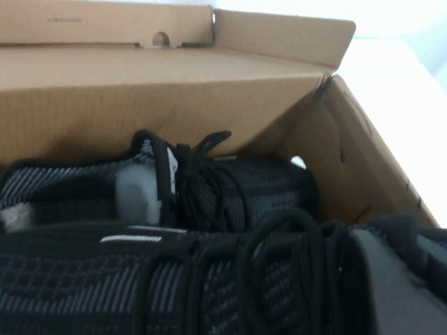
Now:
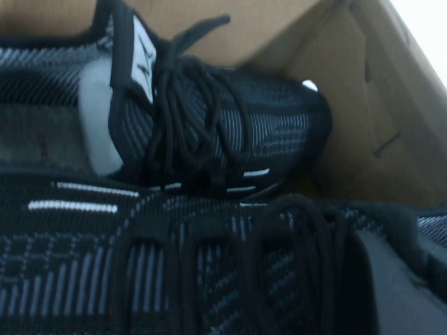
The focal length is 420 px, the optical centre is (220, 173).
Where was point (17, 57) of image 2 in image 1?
[74, 172]
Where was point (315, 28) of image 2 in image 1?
[299, 118]
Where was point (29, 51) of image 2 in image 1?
[83, 168]
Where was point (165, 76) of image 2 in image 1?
[184, 182]
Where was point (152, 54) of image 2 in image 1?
[175, 166]
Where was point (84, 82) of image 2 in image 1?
[120, 180]
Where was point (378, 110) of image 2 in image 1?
[353, 186]
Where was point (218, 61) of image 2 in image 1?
[221, 148]
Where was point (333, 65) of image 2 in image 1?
[315, 147]
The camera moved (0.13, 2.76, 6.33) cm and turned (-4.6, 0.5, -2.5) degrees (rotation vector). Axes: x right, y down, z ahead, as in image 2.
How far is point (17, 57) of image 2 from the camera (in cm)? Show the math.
Same point in image 1: (74, 172)
Lens distortion: small
Corrected for the turn = (74, 172) rotated by (4.6, -0.5, 2.5) degrees = (70, 132)
Disparity in y = 132 − 57 = 75 px
Pixels from centre = 132 − 173 = -41 px
Depth = (focal length × move down − pixels from centre × move ahead) ÷ disparity = (420 × 2.76 − (-41) × 6.33) ÷ 75 = (1159.2 − (-259.53)) ÷ 75 = 1418.73 ÷ 75 = 18.9 cm
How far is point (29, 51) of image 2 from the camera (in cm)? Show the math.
Same point in image 1: (83, 168)
Lens distortion: small
Corrected for the turn = (83, 168) rotated by (4.6, -0.5, 2.5) degrees = (79, 128)
Disparity in y = 128 − 51 = 77 px
Pixels from centre = 128 − 173 = -45 px
Depth = (focal length × move down − pixels from centre × move ahead) ÷ disparity = (420 × 2.76 − (-45) × 6.33) ÷ 77 = (1159.2 − (-284.85)) ÷ 77 = 1444.05 ÷ 77 = 18.8 cm
